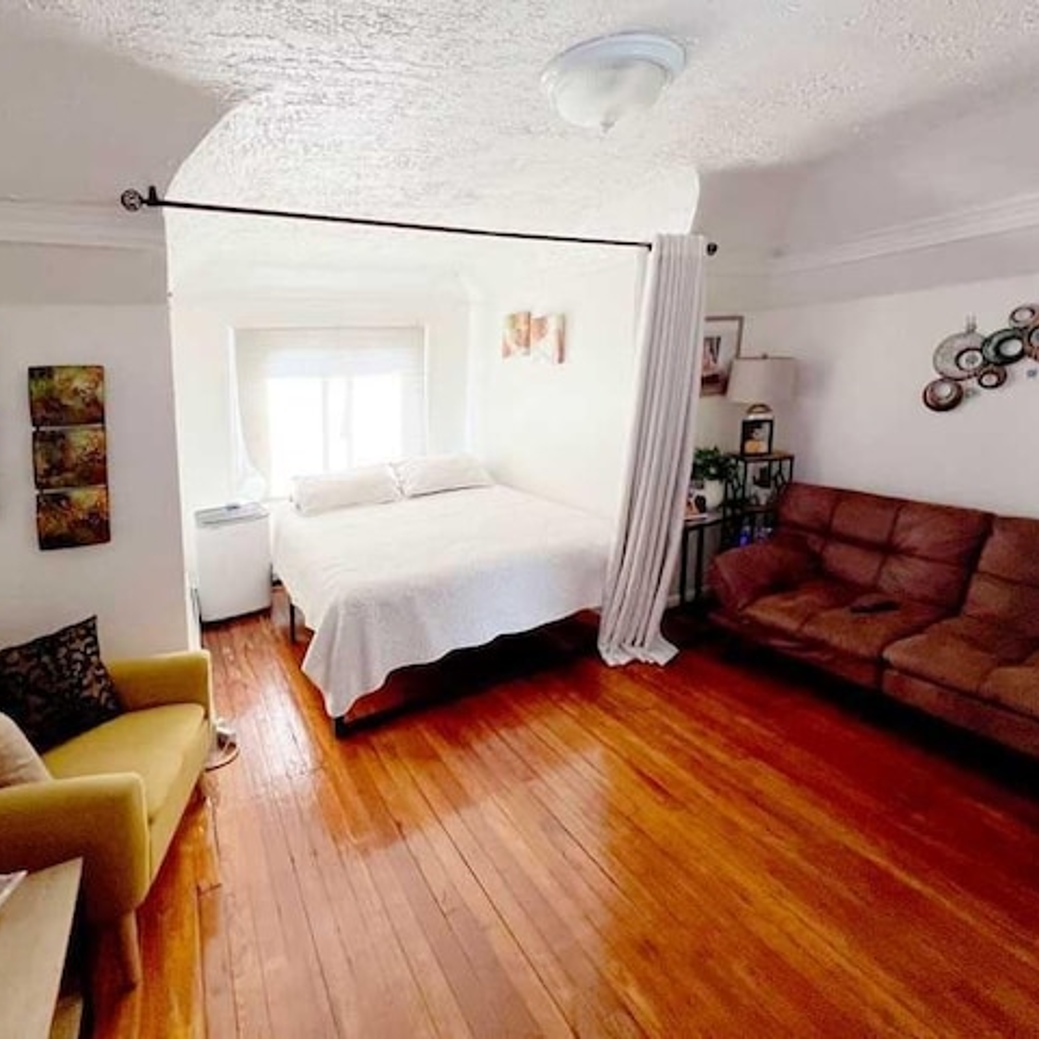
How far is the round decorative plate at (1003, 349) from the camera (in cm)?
283.4
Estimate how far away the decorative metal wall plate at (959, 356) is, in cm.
300.0
